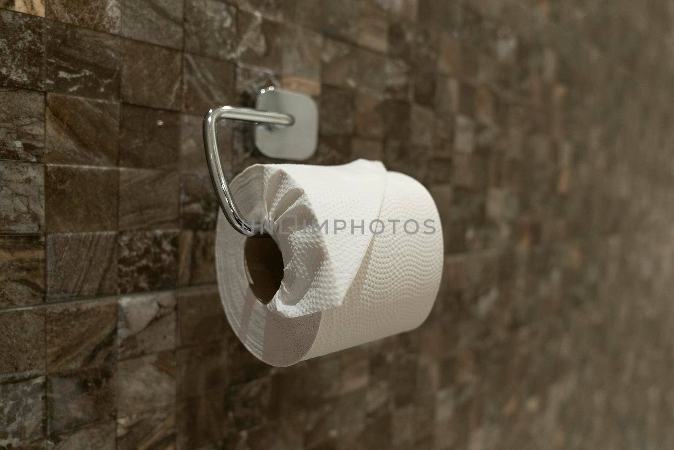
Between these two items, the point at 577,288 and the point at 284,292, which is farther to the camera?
the point at 577,288

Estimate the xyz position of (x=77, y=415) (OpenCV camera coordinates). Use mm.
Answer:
(-213, 156, 391)

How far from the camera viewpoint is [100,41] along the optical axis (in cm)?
38

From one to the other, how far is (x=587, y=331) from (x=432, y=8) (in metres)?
0.83

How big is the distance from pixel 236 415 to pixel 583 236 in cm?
86

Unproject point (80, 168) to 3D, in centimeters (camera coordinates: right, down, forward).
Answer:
(-20, -4, 38)

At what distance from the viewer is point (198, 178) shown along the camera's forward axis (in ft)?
1.46

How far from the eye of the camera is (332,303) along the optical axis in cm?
31

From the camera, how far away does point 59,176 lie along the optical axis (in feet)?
1.20

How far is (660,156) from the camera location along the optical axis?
4.40 feet

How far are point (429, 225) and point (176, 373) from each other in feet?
0.90

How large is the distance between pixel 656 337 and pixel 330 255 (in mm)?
1442

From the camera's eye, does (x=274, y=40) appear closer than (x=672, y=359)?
Yes

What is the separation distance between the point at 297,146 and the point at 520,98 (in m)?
0.51

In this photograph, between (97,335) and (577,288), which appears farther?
(577,288)

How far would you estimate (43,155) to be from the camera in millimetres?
359

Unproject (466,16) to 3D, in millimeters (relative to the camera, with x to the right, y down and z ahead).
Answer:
(192, -307, 702)

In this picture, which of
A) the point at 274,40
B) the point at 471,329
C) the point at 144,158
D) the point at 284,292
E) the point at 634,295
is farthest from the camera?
the point at 634,295

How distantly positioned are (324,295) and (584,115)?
3.02ft

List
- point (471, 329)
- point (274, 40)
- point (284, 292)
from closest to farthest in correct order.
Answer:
point (284, 292) → point (274, 40) → point (471, 329)

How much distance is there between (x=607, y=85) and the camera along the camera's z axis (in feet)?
3.52

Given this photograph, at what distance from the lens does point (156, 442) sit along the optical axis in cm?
44

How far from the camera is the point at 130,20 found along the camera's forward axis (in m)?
0.39
